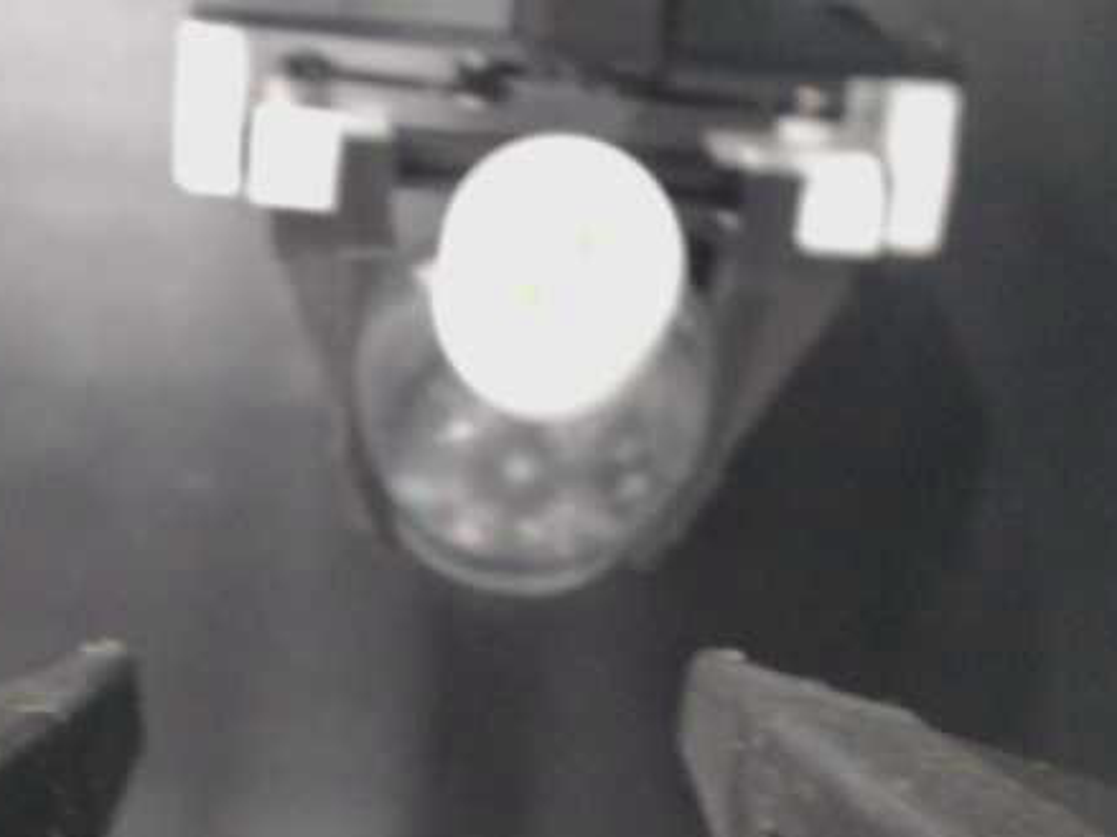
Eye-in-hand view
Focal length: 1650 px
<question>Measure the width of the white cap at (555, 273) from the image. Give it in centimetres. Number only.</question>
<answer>3.5</answer>
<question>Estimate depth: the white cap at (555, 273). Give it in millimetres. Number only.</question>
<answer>229</answer>
